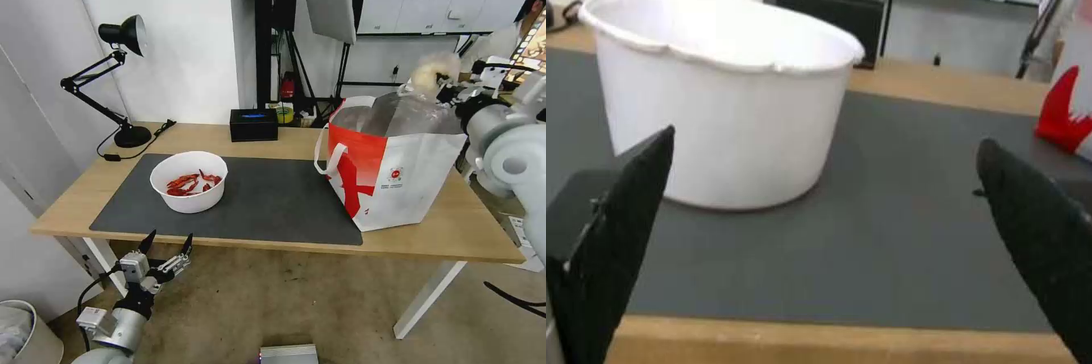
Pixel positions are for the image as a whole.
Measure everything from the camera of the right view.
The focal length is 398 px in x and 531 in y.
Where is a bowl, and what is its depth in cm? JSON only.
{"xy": [720, 101], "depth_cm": 26.2}
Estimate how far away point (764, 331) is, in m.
0.226
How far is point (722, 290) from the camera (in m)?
0.242
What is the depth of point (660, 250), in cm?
25.9
